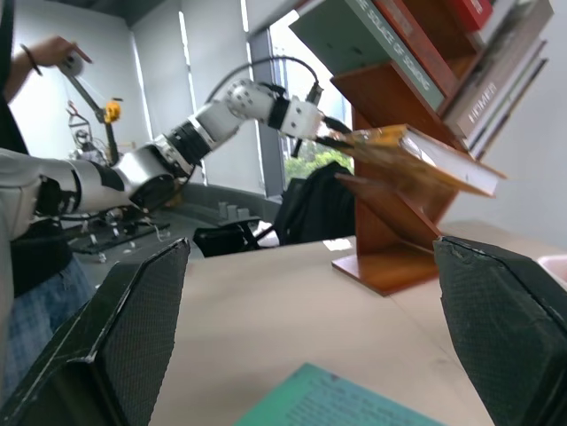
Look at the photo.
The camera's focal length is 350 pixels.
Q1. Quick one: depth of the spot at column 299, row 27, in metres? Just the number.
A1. 0.419

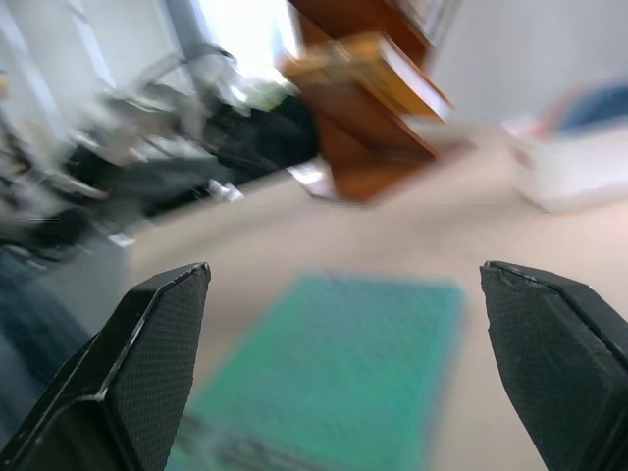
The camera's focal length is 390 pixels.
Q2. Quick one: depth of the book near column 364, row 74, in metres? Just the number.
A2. 0.480

